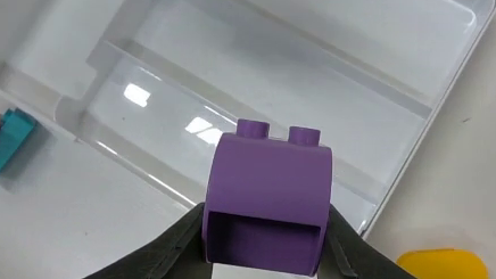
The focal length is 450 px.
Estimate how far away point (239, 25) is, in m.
0.391
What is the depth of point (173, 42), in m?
0.396
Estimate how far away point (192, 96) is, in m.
0.383
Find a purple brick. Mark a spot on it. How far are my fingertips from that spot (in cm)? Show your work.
Where the fingertips would meet: at (264, 212), depth ≈ 14.9 cm
Purple brick: at (270, 193), depth ≈ 11.3 cm
Forward = object depth − fingertip depth = 11.3 − 14.9 = -3.6 cm
Right of the fingertips ≈ 0.3 cm
Down from the fingertips ≈ -0.9 cm
Distance = √(forward² + right² + down²) = √((-3.6)² + 0.3² + (-0.9)²) = 3.7 cm
